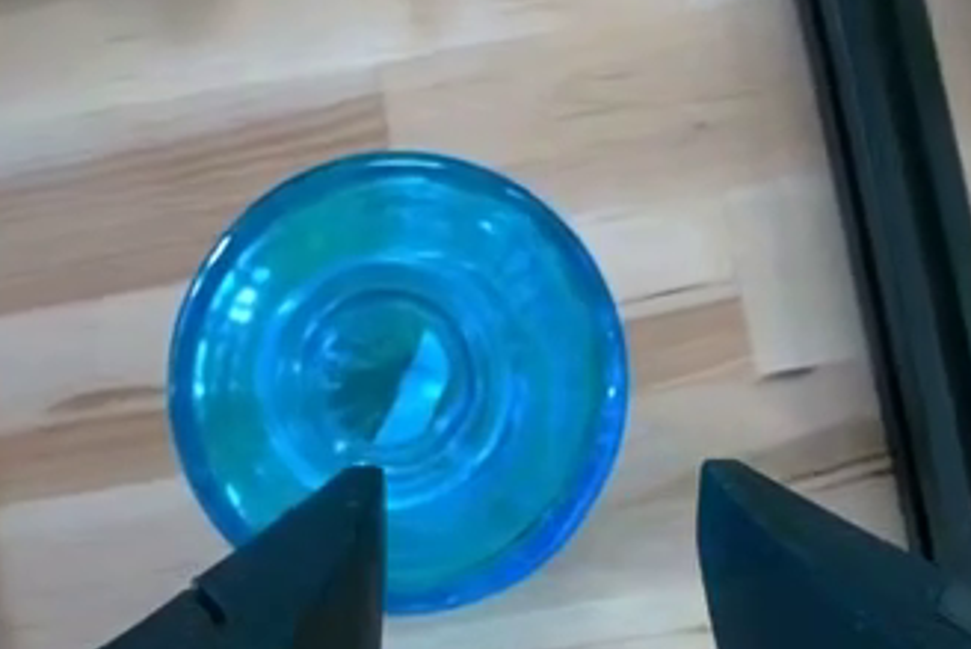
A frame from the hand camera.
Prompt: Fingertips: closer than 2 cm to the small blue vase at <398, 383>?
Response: no

